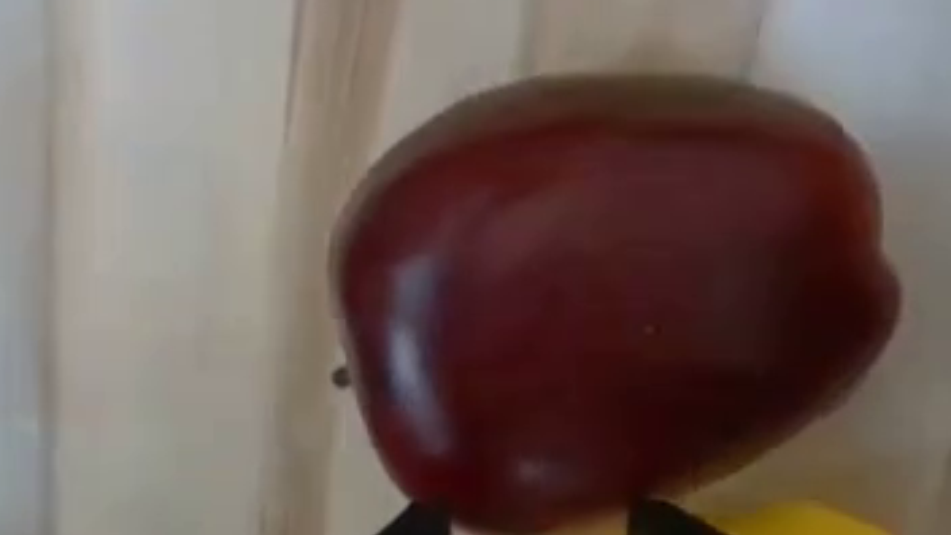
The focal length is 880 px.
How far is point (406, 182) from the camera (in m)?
0.106
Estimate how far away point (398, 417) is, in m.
0.107
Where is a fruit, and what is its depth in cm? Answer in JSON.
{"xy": [620, 287], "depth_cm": 10.1}
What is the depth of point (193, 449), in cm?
19.3
